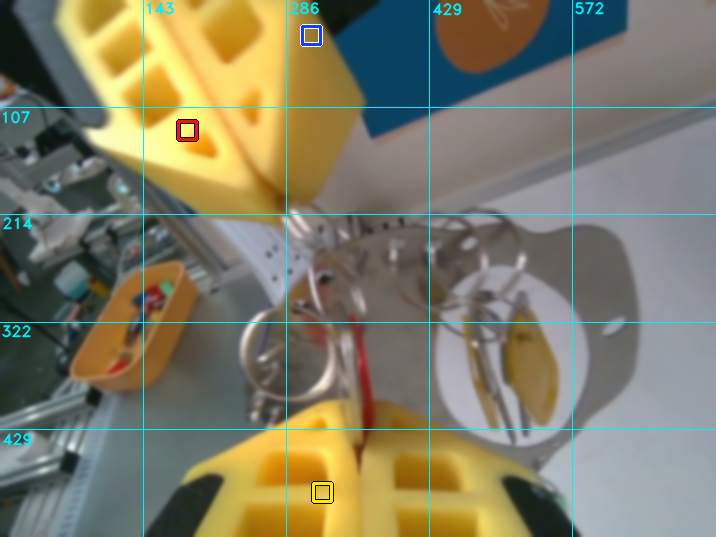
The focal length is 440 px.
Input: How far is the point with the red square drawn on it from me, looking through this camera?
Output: That's 7.9 cm.
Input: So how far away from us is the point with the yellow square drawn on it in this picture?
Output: Maybe 6.0 cm.
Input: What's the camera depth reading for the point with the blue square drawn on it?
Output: About 8.0 cm from the camera.
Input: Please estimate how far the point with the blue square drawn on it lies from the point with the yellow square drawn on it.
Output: approx 7.7 cm
